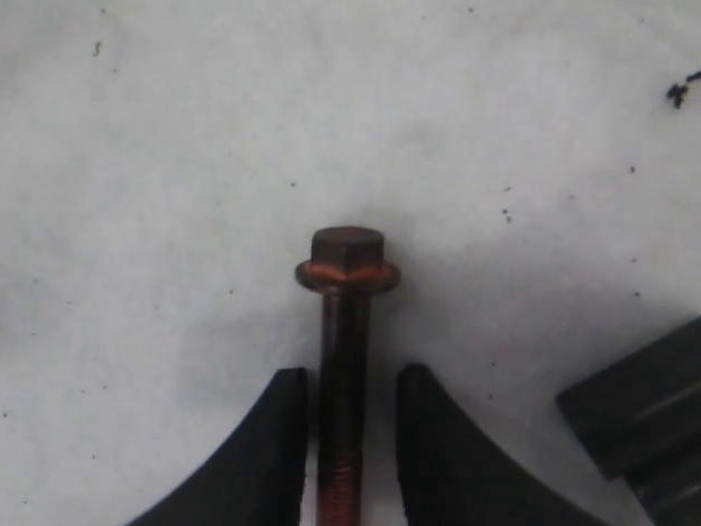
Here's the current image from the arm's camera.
Question: Pixel (236, 411) and the copper-coloured flanged bolt located at (346, 320): which is further from the camera?
Answer: pixel (236, 411)

Question: In the actual world, the copper-coloured flanged bolt located at (346, 320) is how far from the white cloth located at (161, 164), in m?
Answer: 0.051

Question: What is the direct line distance between pixel (236, 411) and pixel (318, 304), in m?
Answer: 0.032

Question: Distance from camera to the white cloth located at (161, 164): does it exceed 0.072 m? Return a boolean.
Answer: true

Question: Tell me the distance from the viewpoint to pixel (318, 304). Answer in m.
Answer: 0.117

Question: Camera distance of pixel (90, 191), in m?
Answer: 0.115

Question: distance from camera to pixel (687, 425), in m?
Answer: 0.102

